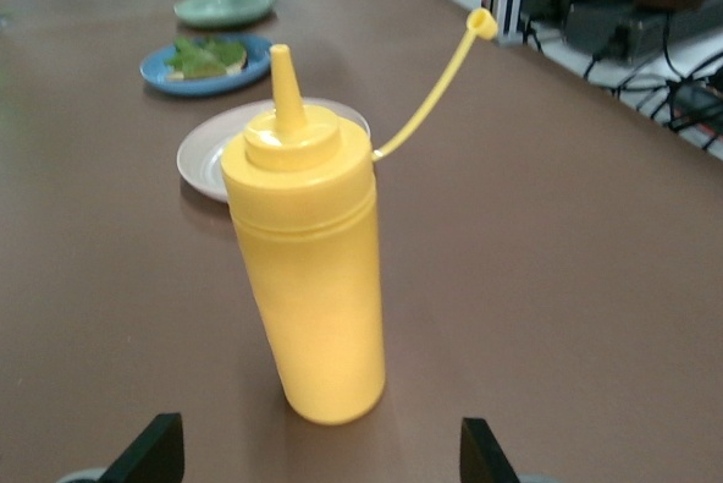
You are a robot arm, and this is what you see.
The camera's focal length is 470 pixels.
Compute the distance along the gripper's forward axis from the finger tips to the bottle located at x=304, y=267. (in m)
0.028 metres.
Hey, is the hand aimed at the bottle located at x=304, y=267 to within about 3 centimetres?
No.
